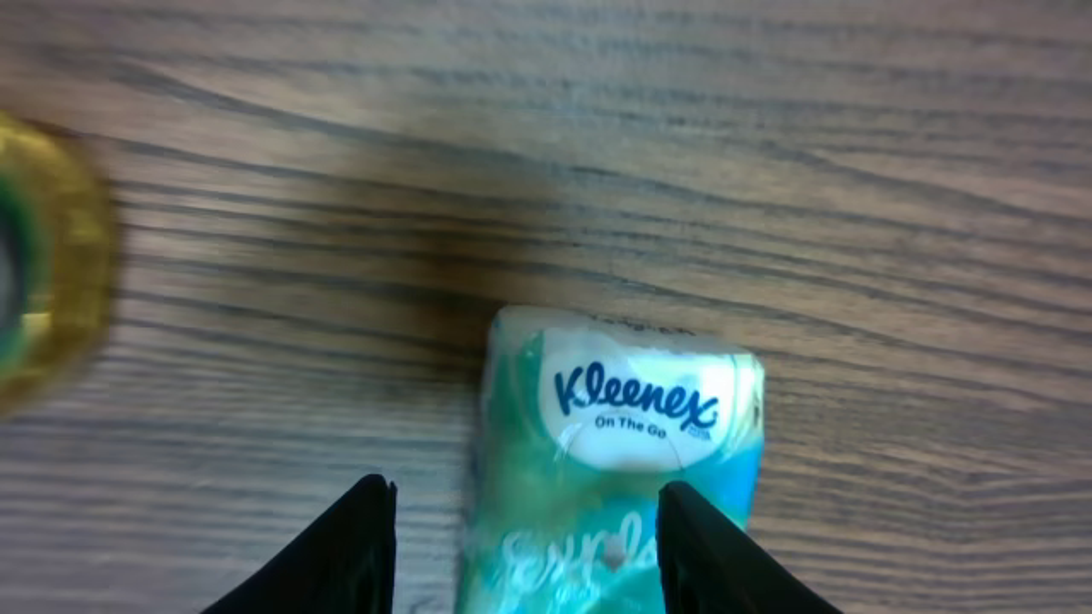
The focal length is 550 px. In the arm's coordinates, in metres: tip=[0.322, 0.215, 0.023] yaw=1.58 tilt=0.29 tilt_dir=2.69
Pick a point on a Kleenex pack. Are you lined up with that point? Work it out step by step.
Kleenex pack: pixel (623, 410)
Spot straight below the gripper: (534, 486)
Offset right in the picture ~ 0.016 m
Offset up in the picture ~ 0.014 m
Picture right, in the arm's axes = (cos(yaw), sin(yaw)) = (cos(1.58), sin(1.58)) = (-0.009, 1.000)
Picture up, in the arm's axes = (-sin(yaw), cos(yaw)) = (-1.000, -0.009)
Move = offset right * picture right + offset up * picture up = 0.016 * (-0.009, 1.000) + 0.014 * (-1.000, -0.009) = (-0.014, 0.016) m
Target = tip + move = (0.322, 0.215) + (-0.014, 0.016) = (0.308, 0.231) m
Length of the move = sqrt((-0.014)**2 + 0.016**2) = 0.021 m
Lined up (within 0.02 m)? 0.021 >= 0.02, so no
